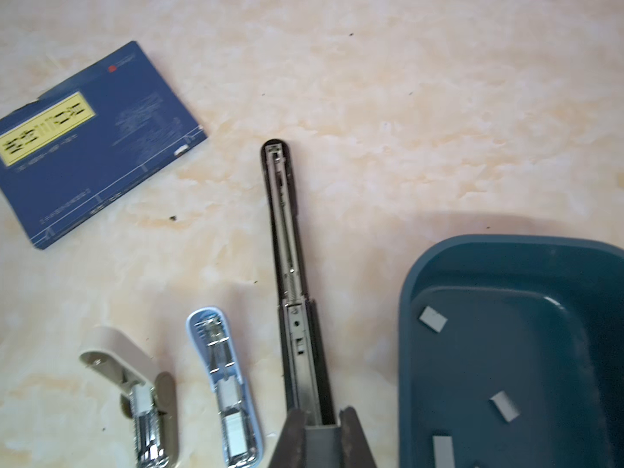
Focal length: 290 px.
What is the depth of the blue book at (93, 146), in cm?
30.6
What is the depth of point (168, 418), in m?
0.21
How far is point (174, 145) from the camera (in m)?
0.29
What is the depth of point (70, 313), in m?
0.25
